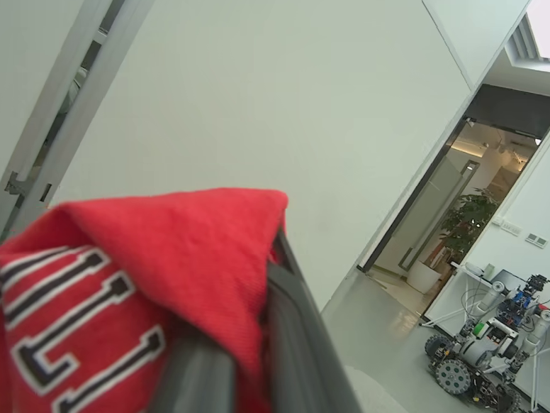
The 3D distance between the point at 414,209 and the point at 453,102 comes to 379.7 cm.
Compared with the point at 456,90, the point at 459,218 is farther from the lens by 337.9 cm.
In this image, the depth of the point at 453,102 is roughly 110.8 cm.
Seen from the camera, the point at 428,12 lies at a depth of 84.5 cm.
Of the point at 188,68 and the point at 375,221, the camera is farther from the point at 375,221.
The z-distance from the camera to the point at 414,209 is 467.9 cm.
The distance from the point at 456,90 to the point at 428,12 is 31.7 cm.
